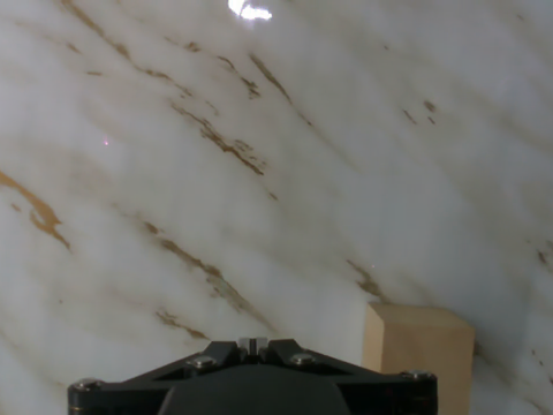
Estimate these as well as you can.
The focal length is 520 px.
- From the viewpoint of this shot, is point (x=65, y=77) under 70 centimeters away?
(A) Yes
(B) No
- A
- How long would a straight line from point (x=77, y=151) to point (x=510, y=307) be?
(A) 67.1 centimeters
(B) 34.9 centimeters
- B
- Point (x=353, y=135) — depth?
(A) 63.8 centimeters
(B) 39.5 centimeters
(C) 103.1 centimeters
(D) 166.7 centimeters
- B
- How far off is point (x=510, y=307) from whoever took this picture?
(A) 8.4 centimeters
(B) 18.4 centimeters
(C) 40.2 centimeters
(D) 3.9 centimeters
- C
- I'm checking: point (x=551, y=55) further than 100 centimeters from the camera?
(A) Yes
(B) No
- B
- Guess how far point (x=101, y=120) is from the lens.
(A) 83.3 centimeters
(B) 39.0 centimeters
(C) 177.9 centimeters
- B
